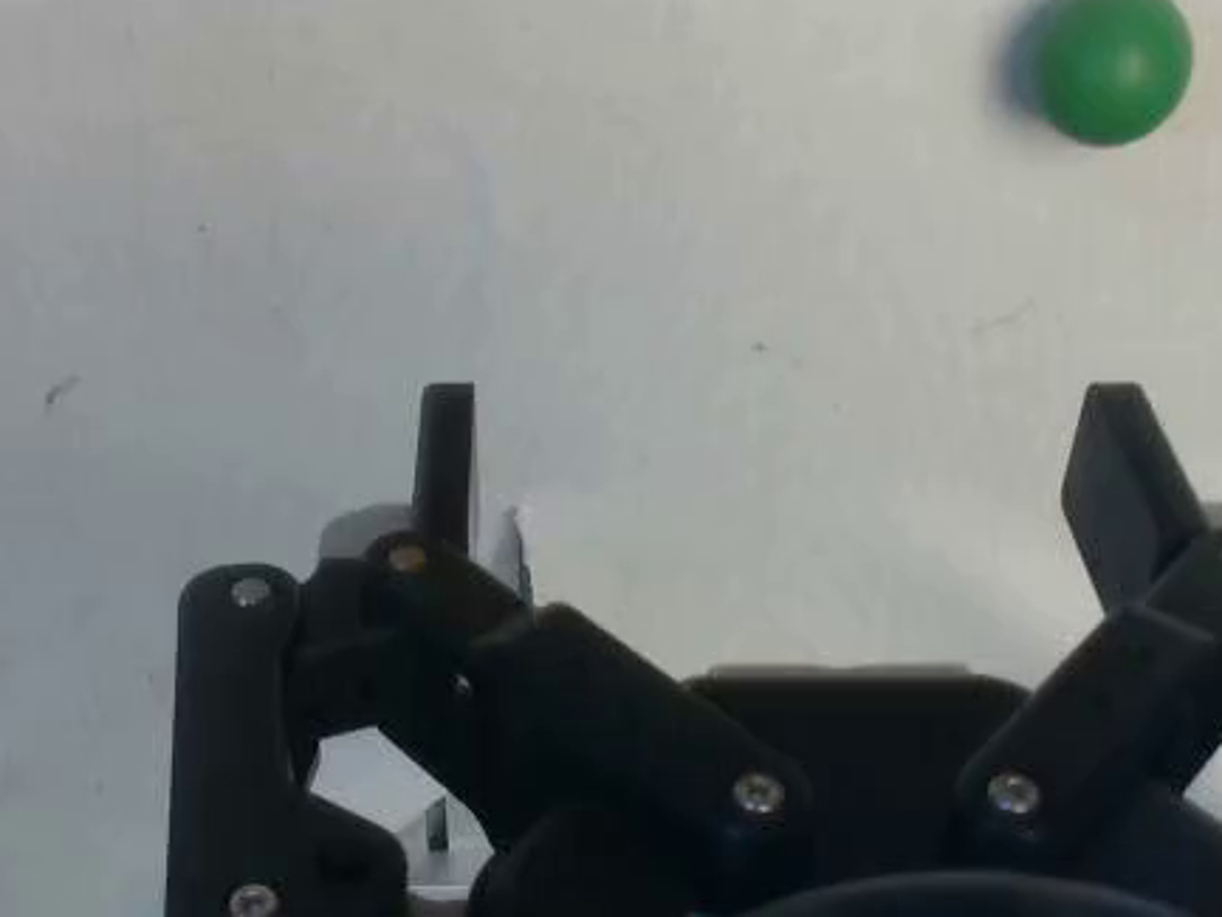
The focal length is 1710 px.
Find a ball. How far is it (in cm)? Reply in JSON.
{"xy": [1116, 60], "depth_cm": 45.2}
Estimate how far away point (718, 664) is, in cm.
64.0
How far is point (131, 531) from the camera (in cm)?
59.7
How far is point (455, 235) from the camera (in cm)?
52.4
